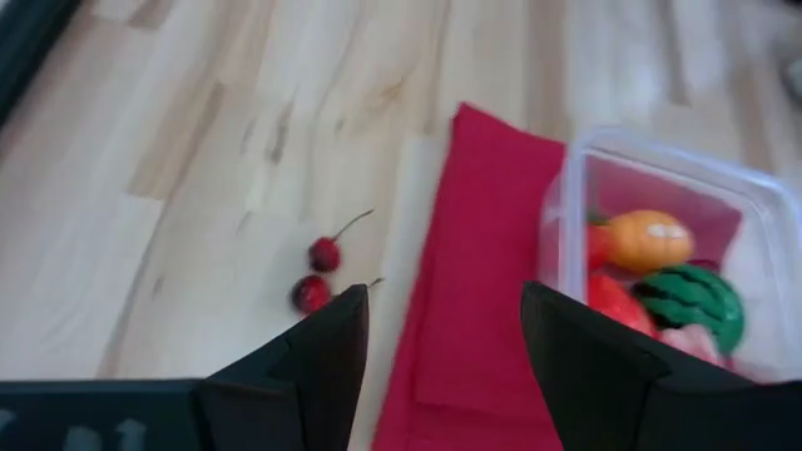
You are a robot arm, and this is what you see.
Q1. If the small dark red cherry near x=310, y=295 slid straight away from the gripper, which way would it move across this image, right or left?
A1. left

Q2. In the camera's view, which way, right or left, should the small dark red cherry near x=310, y=295 be pushed to move it away from the gripper?
A2. left

